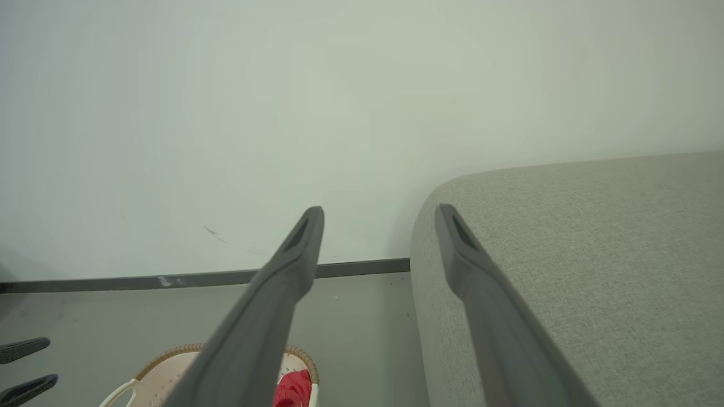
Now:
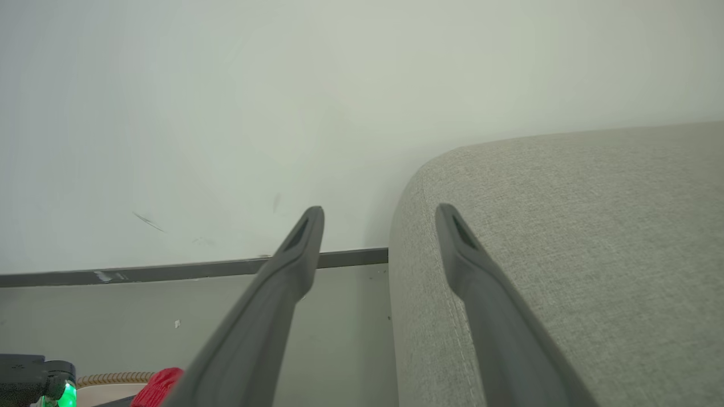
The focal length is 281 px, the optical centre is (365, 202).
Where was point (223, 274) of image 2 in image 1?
hidden
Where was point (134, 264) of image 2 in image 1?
[193, 270]
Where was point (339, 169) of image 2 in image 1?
[370, 193]
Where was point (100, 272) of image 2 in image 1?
[162, 278]
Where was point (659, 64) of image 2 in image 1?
[609, 115]
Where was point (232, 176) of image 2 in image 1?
[287, 198]
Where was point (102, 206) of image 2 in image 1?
[179, 220]
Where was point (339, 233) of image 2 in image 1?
[362, 244]
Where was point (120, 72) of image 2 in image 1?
[218, 121]
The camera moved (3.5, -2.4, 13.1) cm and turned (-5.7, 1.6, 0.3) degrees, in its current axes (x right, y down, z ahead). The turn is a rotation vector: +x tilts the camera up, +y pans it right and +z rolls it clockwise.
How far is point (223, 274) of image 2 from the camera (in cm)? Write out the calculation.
Match in image 1: hidden, so can't triangulate
Depth ≈ 61.0 cm
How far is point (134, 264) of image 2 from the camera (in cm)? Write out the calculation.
Match in image 1: (193, 270)
Lens distortion: too large to triangulate
Depth ≈ 59.6 cm
